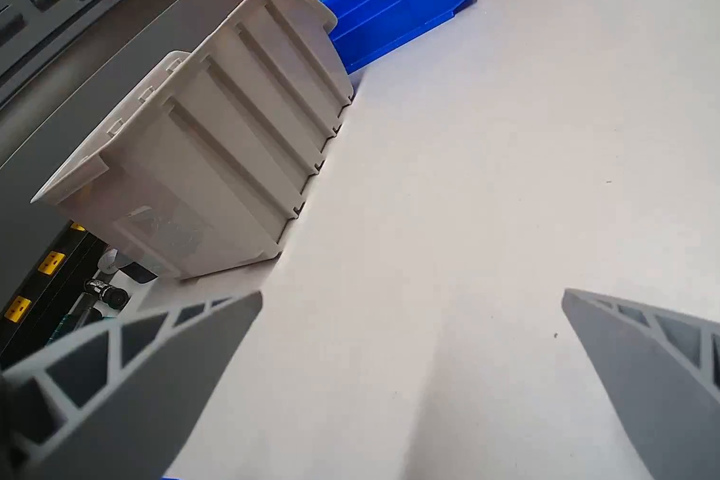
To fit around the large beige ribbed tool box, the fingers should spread 0.24 m.
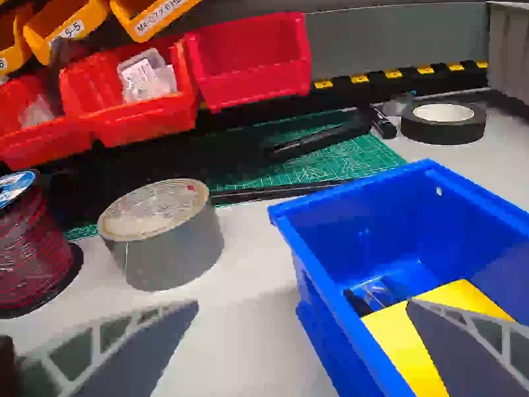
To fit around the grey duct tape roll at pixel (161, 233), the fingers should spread 0.08 m.
